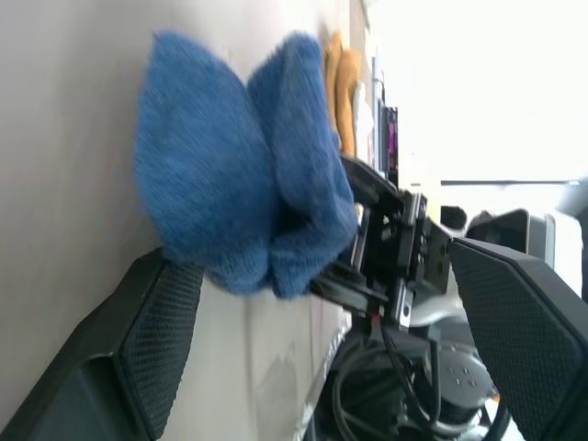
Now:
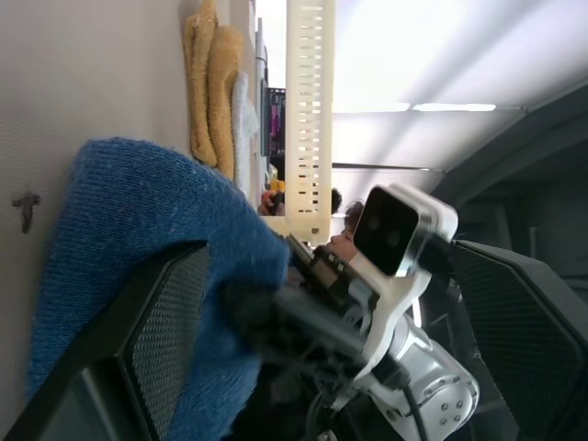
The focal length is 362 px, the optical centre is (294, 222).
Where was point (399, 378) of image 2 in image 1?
hidden
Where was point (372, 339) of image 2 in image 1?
hidden
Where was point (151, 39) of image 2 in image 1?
hidden
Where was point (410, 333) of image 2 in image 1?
hidden
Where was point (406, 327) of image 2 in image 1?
hidden
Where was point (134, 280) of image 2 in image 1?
on the gripper
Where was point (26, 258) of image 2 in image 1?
on the gripper
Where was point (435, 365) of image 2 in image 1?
hidden
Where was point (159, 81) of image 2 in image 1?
hidden
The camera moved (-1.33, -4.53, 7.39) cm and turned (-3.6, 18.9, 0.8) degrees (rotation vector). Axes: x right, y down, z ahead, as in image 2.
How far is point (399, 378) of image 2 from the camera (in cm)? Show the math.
Same point in image 1: hidden, so can't triangulate
Estimated depth ~ 22.1 cm
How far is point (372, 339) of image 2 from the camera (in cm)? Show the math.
Same point in image 1: hidden, so can't triangulate
Estimated depth ~ 19.4 cm
